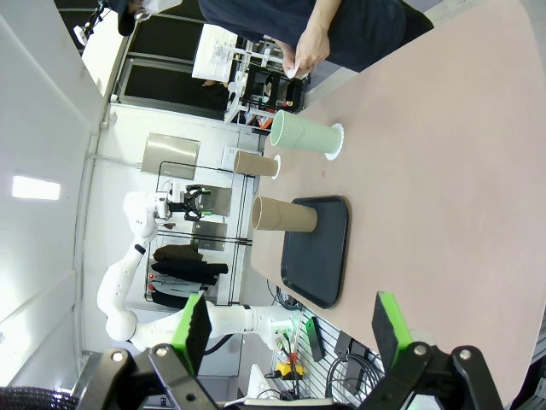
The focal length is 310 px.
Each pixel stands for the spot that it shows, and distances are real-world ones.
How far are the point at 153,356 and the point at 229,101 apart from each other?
402.2cm

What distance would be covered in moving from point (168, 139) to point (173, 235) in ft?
4.75

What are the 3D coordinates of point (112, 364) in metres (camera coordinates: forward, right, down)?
(0.087, -0.056, 0.052)

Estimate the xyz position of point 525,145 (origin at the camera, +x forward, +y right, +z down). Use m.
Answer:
(0.283, 0.314, -0.087)

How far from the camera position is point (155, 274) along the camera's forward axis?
4314mm

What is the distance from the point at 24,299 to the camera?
224.6 cm

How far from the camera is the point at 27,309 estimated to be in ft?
7.57

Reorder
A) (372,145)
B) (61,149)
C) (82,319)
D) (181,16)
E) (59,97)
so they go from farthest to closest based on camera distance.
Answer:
(181,16)
(82,319)
(61,149)
(59,97)
(372,145)

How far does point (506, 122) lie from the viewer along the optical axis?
1.017 ft

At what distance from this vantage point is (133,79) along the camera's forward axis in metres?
4.22

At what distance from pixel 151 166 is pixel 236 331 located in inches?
149.04

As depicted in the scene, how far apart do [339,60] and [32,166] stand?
2922 mm

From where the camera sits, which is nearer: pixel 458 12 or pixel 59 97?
pixel 458 12

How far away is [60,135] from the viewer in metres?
2.77

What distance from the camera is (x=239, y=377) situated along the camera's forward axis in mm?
4449

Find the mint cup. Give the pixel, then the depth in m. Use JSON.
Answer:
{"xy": [303, 133], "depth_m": 0.686}

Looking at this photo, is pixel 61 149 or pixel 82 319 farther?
pixel 82 319

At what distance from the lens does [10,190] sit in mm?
1930

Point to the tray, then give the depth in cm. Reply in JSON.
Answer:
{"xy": [320, 251], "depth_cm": 76.0}
